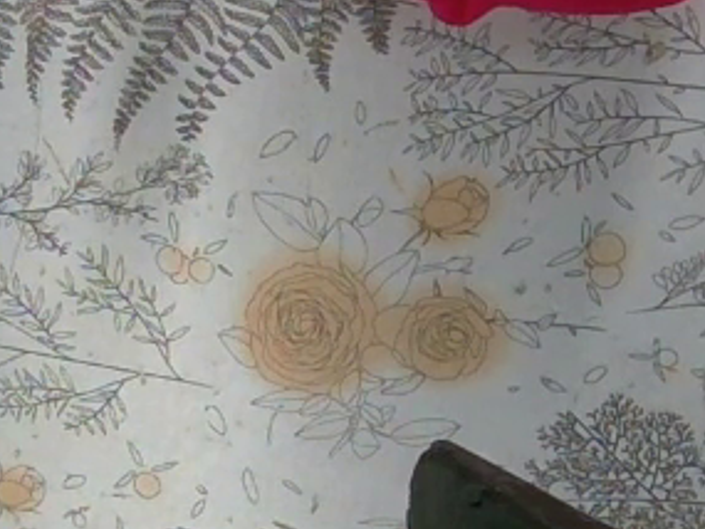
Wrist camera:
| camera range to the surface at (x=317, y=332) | 342 mm. |
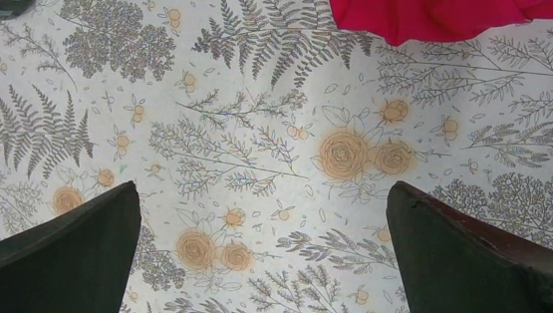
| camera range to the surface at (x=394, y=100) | 353 mm. |
